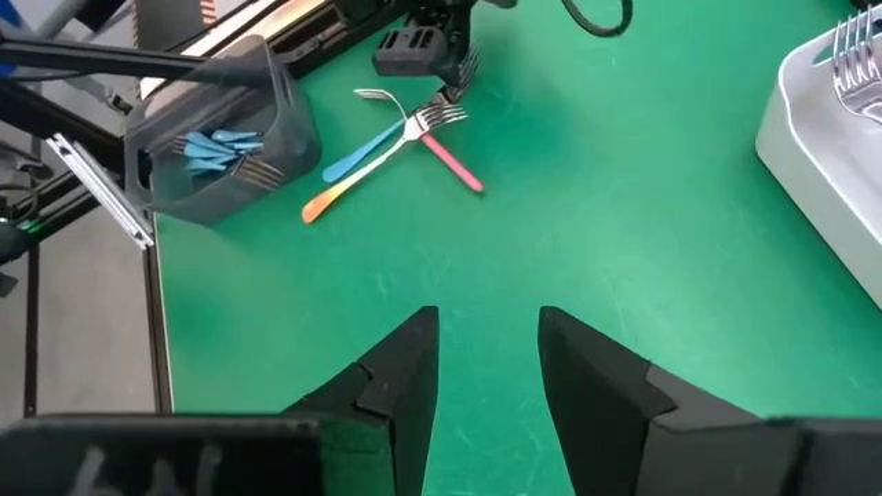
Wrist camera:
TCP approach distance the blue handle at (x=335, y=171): 38.6 cm
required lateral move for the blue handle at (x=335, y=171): left
